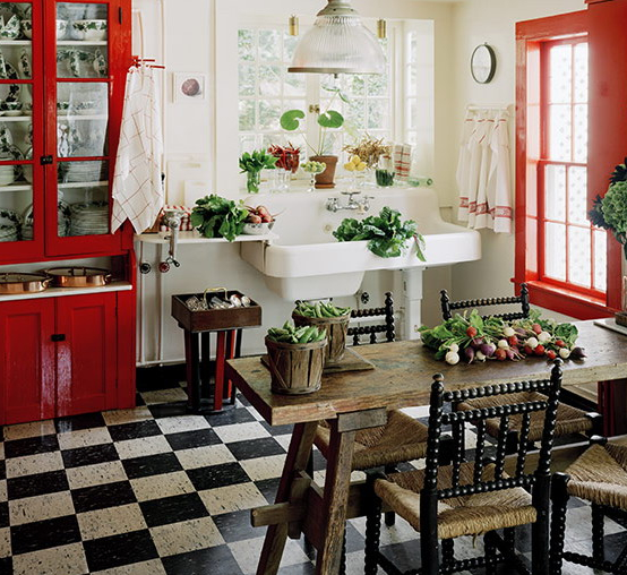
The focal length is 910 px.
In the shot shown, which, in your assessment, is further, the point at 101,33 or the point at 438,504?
the point at 101,33

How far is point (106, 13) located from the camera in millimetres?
5393

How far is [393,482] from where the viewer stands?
10.8ft

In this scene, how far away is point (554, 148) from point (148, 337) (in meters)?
3.06

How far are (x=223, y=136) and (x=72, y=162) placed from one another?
4.15 feet

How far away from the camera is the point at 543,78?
6.10 m

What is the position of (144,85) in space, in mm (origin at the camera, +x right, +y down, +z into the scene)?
(-997, -1190, 5388)

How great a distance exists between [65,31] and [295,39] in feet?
6.69

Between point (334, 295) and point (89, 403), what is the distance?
68.8 inches

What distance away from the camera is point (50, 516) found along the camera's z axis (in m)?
4.18

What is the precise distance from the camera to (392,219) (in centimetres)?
607

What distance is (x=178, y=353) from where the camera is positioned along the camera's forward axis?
6.51 m

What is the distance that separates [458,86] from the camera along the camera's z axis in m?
6.97

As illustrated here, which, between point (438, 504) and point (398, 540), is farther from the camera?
point (398, 540)

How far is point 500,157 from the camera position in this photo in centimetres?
633

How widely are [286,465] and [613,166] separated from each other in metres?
2.46

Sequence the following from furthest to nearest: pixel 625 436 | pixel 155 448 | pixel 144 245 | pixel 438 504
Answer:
pixel 144 245 → pixel 155 448 → pixel 625 436 → pixel 438 504

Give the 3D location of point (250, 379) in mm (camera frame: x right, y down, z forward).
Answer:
(-235, 345, 3425)

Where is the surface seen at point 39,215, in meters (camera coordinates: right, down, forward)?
(-1.61, -0.42, 5.39)

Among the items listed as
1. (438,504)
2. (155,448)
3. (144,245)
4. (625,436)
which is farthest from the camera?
(144,245)

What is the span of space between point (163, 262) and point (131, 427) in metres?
1.22

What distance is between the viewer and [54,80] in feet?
17.4

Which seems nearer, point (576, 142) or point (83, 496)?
point (83, 496)
